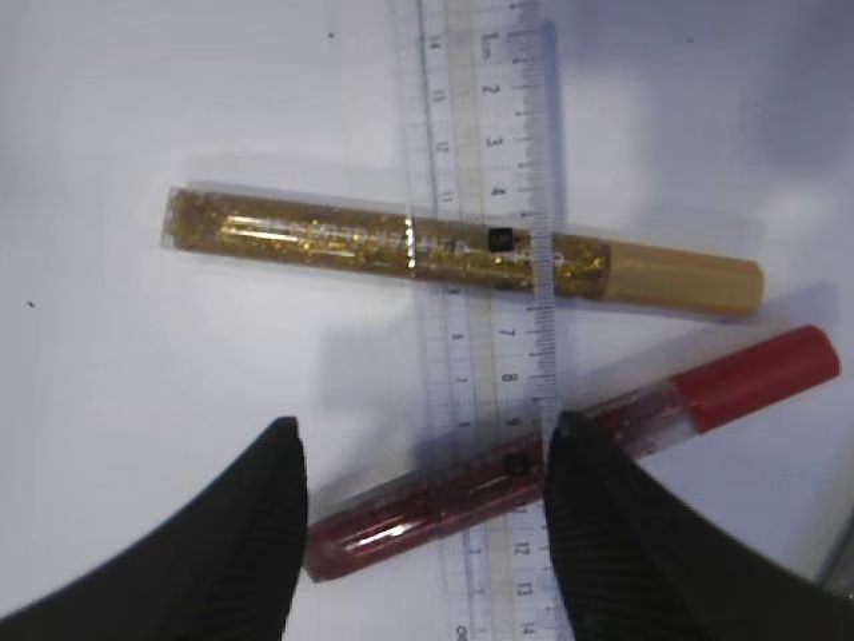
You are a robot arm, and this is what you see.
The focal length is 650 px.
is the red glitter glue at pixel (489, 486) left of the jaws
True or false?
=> false
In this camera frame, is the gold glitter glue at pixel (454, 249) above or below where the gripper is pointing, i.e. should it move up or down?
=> As shown by the wrist cam, the gripper reaches the gold glitter glue at pixel (454, 249) in aim by moving up.
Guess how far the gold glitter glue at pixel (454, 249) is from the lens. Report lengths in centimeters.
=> From the look of it, the gold glitter glue at pixel (454, 249) is 14.3 cm from the camera.
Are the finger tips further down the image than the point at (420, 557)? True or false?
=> False.
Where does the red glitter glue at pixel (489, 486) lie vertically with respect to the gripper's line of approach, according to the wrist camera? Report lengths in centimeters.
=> The TCP, moving up or down in the tool frame to center on the red glitter glue at pixel (489, 486), needs to go 2.8 cm down.
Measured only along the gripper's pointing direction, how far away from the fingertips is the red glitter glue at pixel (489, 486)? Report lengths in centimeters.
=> To be level with the red glitter glue at pixel (489, 486), the gripper must still advance 1.8 cm.
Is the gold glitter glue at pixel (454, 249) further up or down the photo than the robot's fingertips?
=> The gold glitter glue at pixel (454, 249) is further up in the photo.
